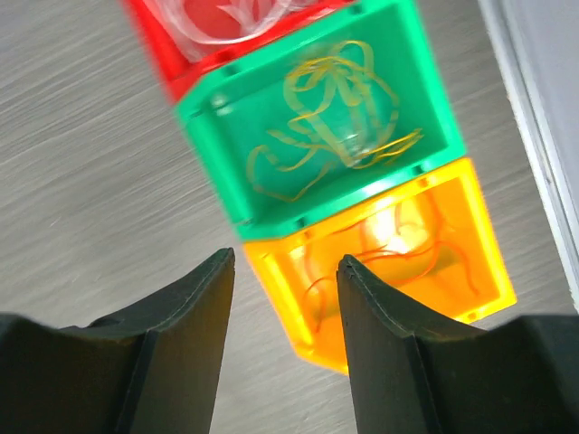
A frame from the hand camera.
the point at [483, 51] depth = 304 mm
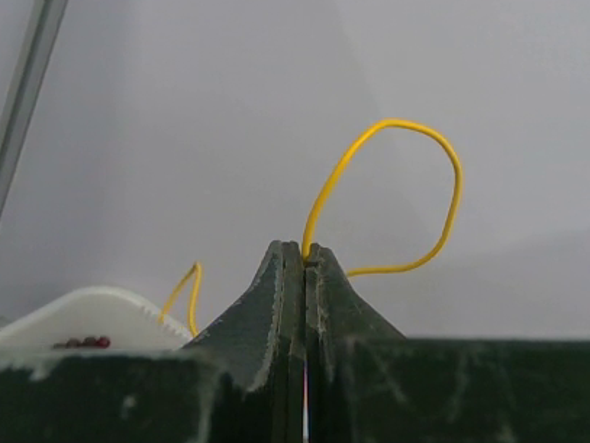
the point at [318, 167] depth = 800 mm
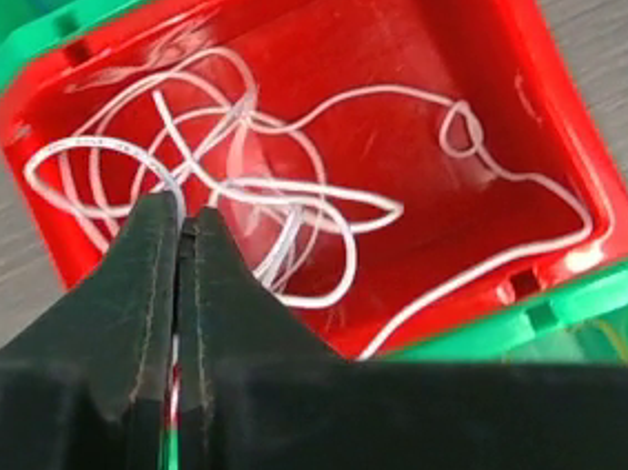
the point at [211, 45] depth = 311 mm
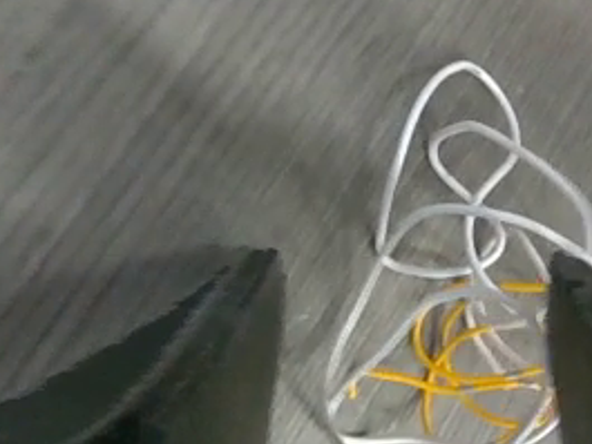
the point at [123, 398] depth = 89 mm
